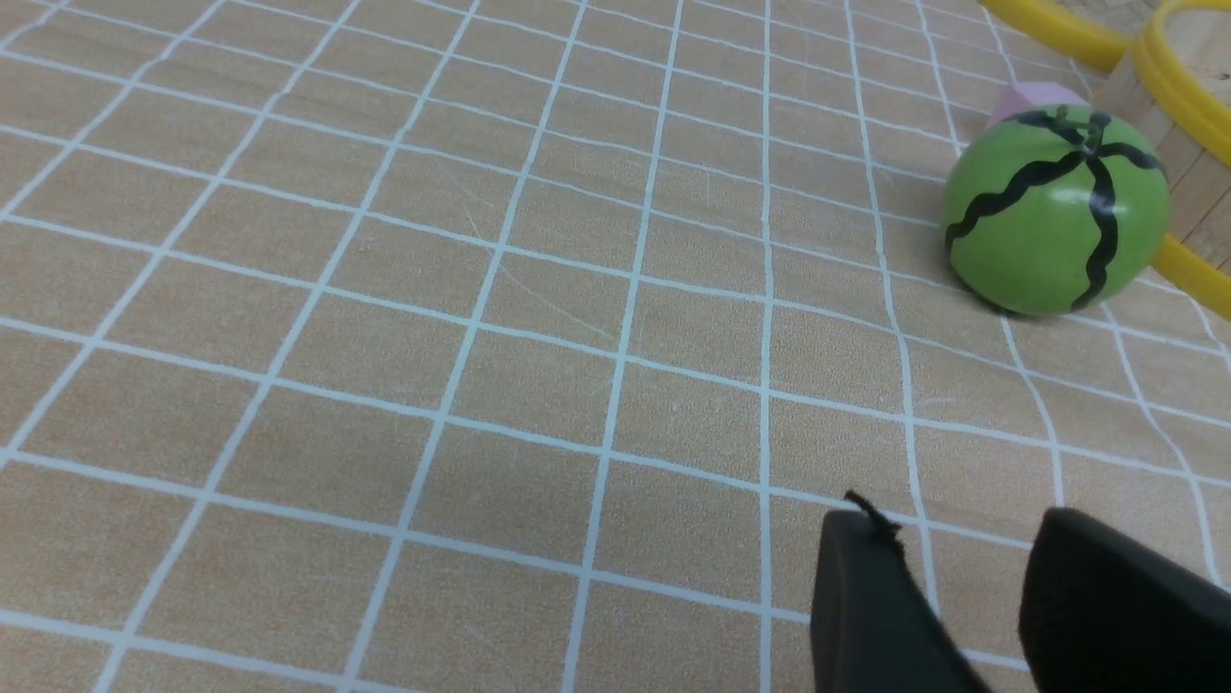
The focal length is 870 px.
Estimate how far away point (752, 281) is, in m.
0.32
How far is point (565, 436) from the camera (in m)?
0.25
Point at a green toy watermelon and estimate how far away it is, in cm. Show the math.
Pixel: (1058, 205)
Edges: (1033, 111), (1078, 309)
Apparent size = sqrt((1078 - 1033)^2 + (309 - 111)^2) = 203 px
True size ≈ 7.1 cm
Depth = focal length * true size / apparent size = 870 * 7.1 / 203 = 30.4 cm
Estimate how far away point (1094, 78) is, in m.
0.52
